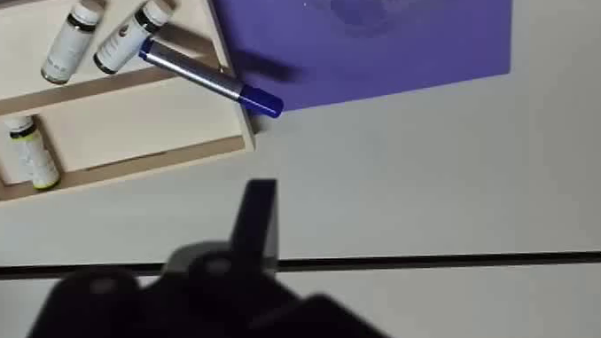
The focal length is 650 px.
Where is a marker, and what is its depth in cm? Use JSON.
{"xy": [257, 100], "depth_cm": 56.0}
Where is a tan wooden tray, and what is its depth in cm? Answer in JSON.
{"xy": [131, 124], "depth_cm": 61.0}
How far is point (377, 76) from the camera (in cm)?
61.4
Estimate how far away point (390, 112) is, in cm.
63.9
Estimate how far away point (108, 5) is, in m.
0.55
